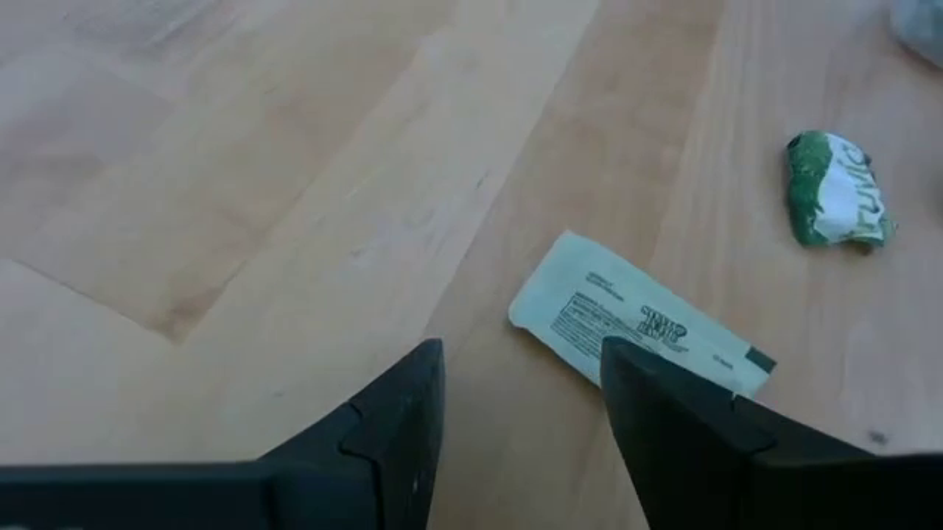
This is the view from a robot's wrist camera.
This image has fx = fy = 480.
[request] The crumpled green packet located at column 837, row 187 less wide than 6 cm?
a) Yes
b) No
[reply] a
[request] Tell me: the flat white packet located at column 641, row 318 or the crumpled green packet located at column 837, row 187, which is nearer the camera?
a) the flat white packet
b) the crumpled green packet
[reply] a
